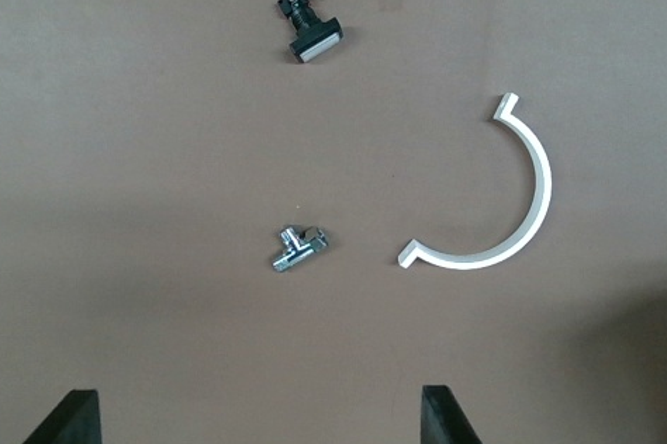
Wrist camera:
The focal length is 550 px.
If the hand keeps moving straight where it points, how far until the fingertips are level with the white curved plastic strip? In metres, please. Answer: 0.360 metres
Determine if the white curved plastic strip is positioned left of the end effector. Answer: no
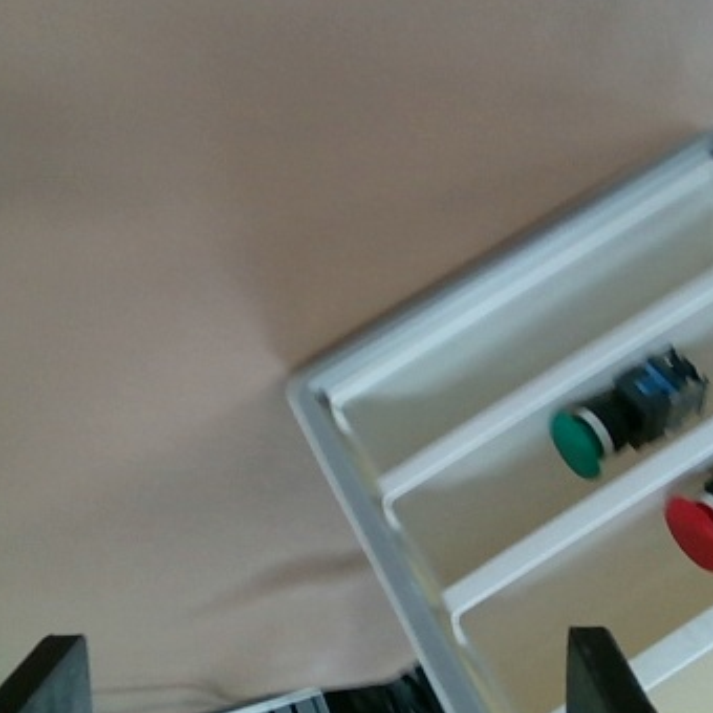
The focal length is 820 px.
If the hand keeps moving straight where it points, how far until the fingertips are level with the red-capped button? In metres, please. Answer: 0.200 metres
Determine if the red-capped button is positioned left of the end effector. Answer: no
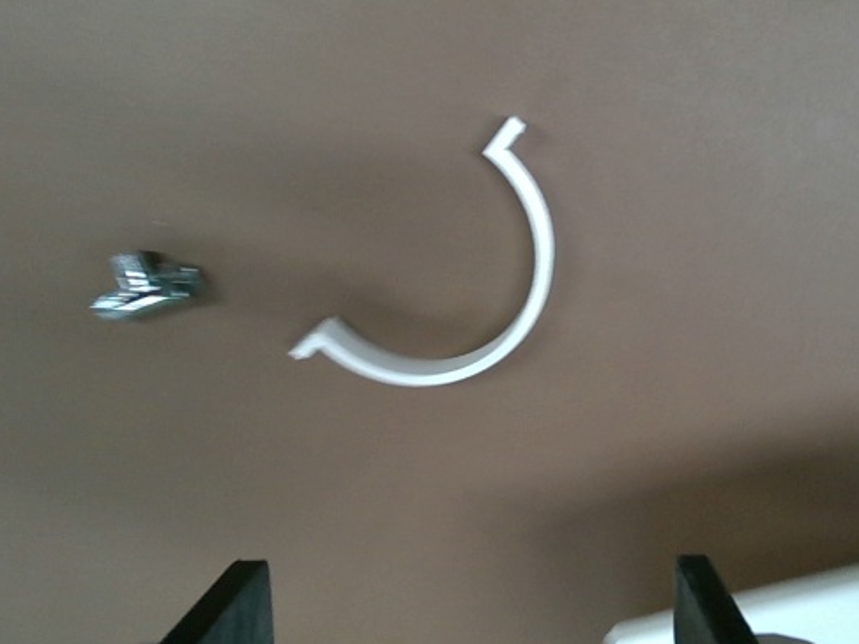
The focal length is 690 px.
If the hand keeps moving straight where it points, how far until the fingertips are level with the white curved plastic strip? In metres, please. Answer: 0.262 metres
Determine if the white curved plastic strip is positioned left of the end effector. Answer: yes
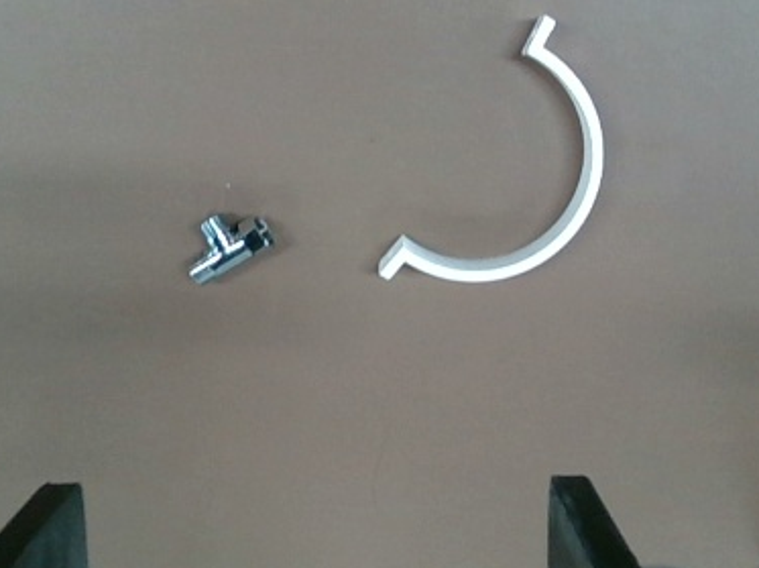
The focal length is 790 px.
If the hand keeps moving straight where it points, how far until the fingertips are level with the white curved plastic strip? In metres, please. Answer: 0.351 metres
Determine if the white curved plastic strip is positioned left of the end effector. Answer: no
